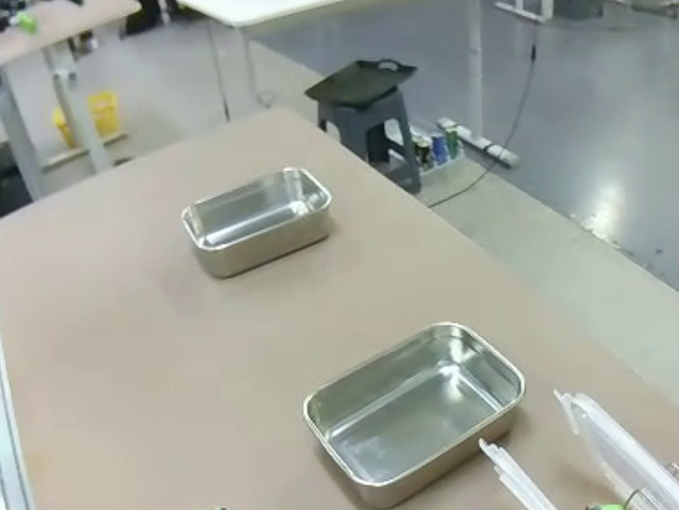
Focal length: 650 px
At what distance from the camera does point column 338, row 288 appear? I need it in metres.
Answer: 0.786 metres
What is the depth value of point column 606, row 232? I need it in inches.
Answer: 89.2 inches
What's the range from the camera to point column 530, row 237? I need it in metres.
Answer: 2.296 metres
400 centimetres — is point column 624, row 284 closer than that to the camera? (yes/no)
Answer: yes
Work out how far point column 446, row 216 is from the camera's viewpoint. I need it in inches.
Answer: 97.6 inches
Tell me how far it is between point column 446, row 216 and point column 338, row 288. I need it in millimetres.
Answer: 1751 millimetres
